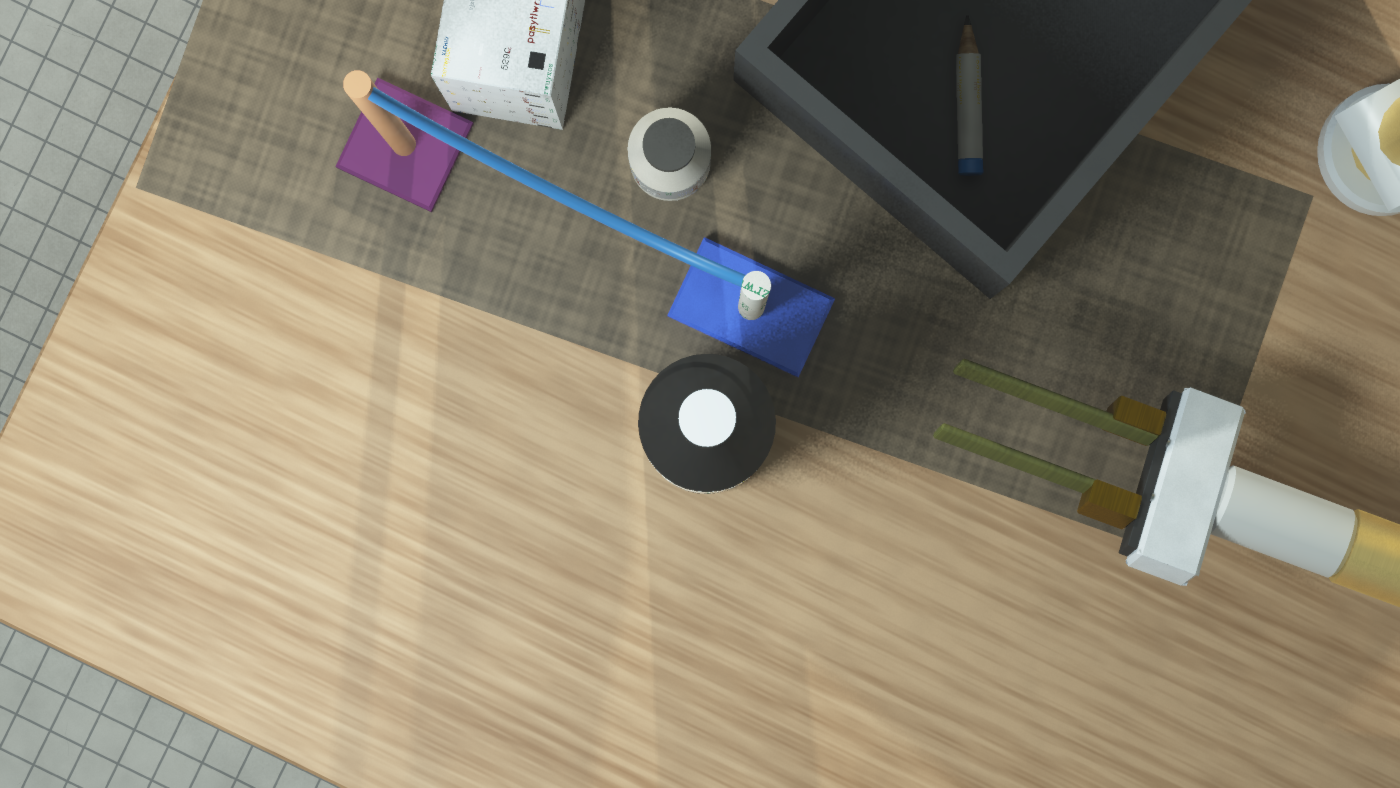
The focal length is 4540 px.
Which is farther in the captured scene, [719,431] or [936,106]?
[936,106]

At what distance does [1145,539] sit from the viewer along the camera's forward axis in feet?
8.410

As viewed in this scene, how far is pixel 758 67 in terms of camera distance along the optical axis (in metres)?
2.518

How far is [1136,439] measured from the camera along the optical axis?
259.8cm

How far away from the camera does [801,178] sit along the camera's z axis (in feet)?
8.814

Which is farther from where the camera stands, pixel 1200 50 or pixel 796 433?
pixel 796 433

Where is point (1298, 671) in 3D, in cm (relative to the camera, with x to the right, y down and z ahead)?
(35.3, 16.4, 267.8)

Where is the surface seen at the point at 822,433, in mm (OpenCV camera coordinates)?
(72, 23, 2682)

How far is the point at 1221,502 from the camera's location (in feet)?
8.452

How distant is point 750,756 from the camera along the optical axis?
267.7 cm

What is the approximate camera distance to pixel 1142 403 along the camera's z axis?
101.83 inches

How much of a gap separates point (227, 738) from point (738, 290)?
1.086m

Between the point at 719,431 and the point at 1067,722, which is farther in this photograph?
the point at 1067,722

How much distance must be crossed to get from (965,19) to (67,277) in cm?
116.9

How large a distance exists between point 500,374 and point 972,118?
0.317 meters

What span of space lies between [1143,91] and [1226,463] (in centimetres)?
21.9

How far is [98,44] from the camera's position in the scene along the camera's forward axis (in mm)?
3637

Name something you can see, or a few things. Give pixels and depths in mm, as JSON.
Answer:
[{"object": "bottle", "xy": [669, 154], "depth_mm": 2571}]
